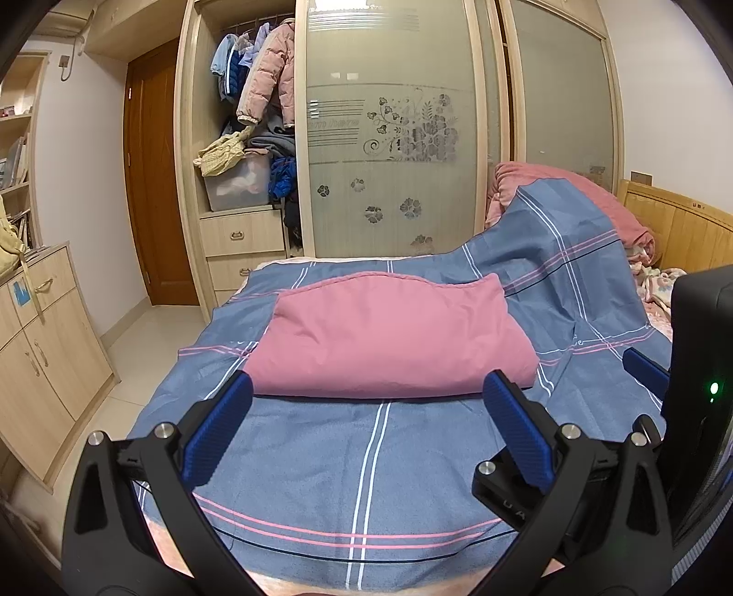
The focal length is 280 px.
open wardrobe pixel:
column 248, row 151
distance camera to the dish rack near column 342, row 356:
Not visible
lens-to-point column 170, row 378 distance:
44.6 cm
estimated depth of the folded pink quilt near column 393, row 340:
43.2 cm
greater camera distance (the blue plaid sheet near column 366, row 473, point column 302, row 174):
Point column 302, row 174
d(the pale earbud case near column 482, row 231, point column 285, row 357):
Not visible
